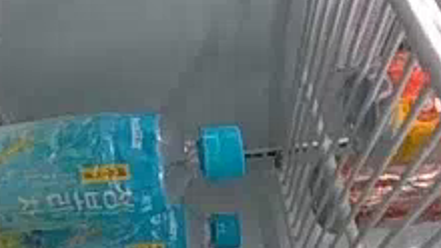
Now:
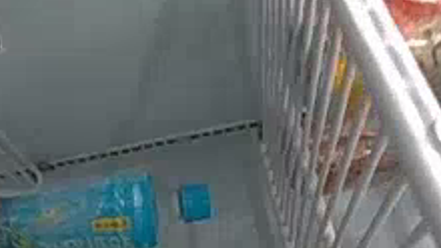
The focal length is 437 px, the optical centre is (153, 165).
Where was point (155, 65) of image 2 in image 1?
[188, 90]
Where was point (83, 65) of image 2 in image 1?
[117, 85]
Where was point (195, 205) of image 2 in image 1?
[226, 234]
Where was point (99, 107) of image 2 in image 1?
hidden
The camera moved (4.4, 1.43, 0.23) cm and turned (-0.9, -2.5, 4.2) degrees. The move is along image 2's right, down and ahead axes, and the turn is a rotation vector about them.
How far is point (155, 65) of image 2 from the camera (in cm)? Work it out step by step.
Match in image 1: (188, 90)
Lens distortion: small
Without the rotation = (188, 90) rotated by (0.9, 2.5, -4.2) degrees = (201, 80)
Parallax in x = 201 - 155 = 46 px
Pixels from centre = 201 - 153 = 48 px
Depth = (focal length · move right - pixels from centre · move ahead) / parallax = (437 · 4.4 - 48 · 0.23) / 46 = (1922.8 - 11.04) / 46 = 1911.76 / 46 = 41.6 cm
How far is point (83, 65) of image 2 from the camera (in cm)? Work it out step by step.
Match in image 1: (117, 85)
Lens distortion: small
Without the rotation = (117, 85) rotated by (0.9, 2.5, -4.2) degrees = (130, 80)
Parallax in x = 130 - 83 = 47 px
Pixels from centre = 130 - 153 = -23 px
Depth = (focal length · move right - pixels from centre · move ahead) / parallax = (437 · 4.4 - (-23) · 0.23) / 47 = (1922.8 - (-5.29)) / 47 = 1928.09 / 47 = 41.0 cm
